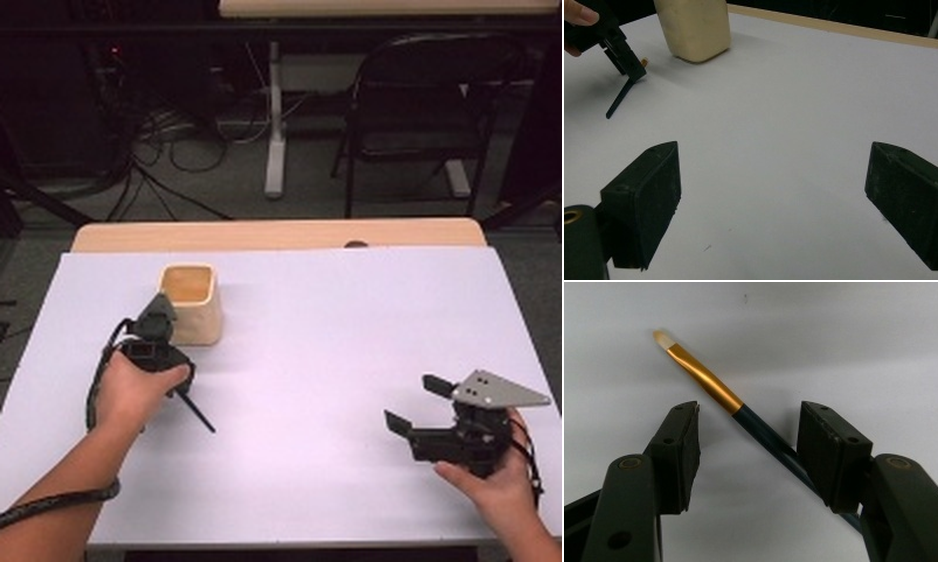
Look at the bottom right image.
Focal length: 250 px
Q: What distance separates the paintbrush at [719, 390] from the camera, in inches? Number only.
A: 4
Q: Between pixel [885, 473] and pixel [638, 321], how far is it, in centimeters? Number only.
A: 10
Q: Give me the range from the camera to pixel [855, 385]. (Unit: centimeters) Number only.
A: 11
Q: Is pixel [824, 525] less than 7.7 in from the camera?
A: yes
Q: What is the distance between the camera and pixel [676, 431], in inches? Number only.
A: 3
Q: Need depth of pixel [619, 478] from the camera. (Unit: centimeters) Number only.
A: 6
